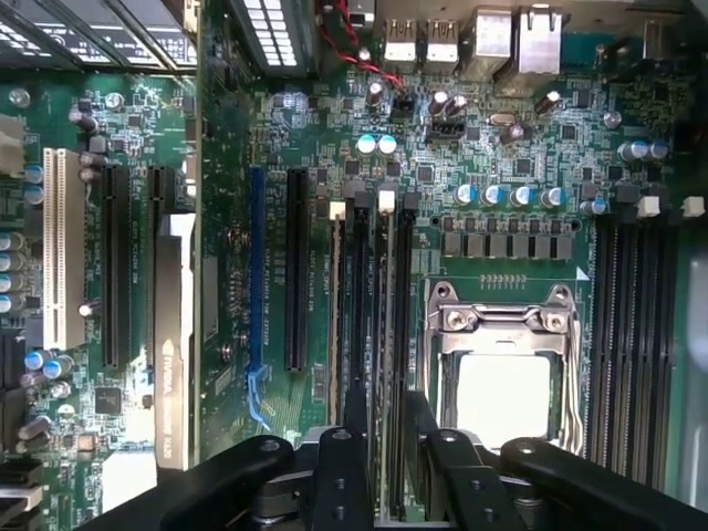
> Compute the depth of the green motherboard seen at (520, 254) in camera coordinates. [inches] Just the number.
7.8
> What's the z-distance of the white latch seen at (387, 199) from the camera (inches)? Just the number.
7.2
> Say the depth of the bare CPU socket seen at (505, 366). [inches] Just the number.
7.8
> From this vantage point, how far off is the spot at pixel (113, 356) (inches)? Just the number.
7.5
